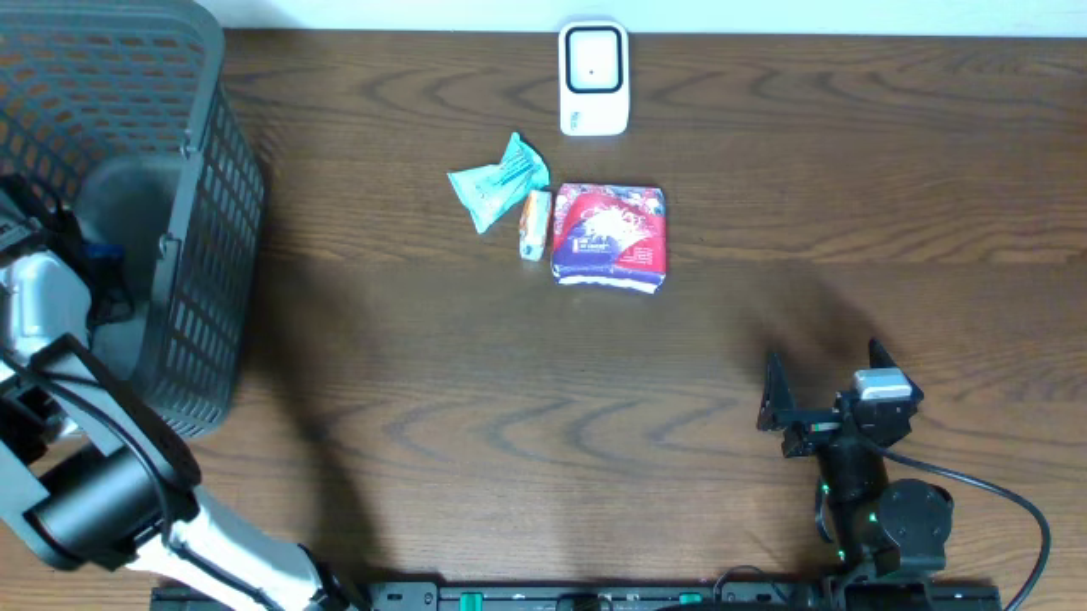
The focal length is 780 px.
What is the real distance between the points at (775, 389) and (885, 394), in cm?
12.6
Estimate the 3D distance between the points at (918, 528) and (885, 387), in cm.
19.6
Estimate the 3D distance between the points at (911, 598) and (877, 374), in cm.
21.2
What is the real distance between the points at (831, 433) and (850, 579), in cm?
12.3
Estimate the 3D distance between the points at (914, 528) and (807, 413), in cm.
13.8
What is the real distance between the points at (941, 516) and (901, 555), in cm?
4.6
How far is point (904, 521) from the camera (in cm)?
59.2
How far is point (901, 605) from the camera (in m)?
0.634
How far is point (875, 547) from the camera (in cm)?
62.5
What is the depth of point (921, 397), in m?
0.703
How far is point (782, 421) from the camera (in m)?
0.708
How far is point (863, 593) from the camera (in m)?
0.647
